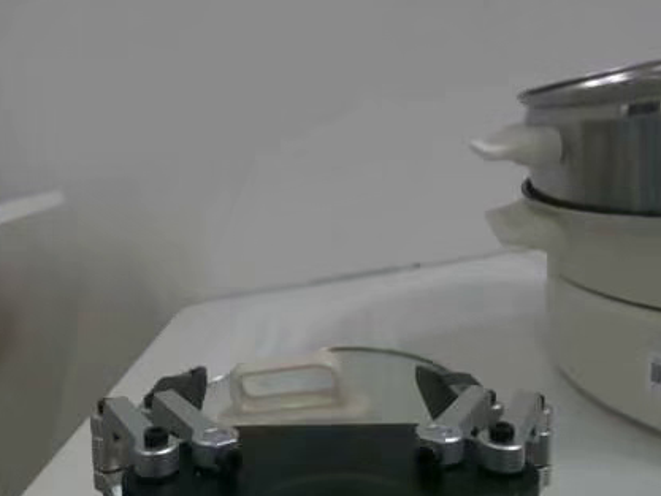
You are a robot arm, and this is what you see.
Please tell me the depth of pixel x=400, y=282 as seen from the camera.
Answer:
69.9 centimeters
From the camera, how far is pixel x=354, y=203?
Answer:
73.0 centimeters
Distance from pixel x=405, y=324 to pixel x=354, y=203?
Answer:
21.9 centimeters
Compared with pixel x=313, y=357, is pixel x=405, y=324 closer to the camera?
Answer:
Nope
